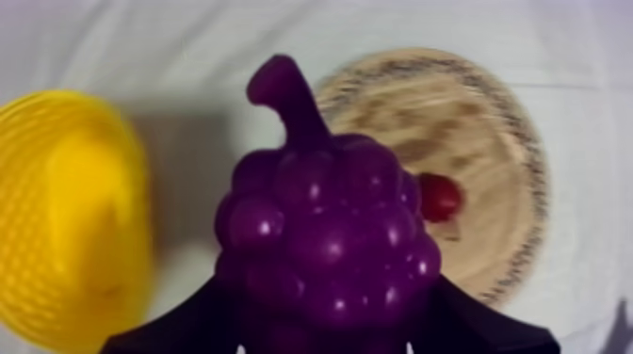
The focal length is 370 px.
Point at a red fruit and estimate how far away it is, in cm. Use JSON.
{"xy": [439, 198], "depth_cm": 37.8}
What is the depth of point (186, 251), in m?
0.382
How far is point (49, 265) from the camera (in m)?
0.328
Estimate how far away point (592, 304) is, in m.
0.402
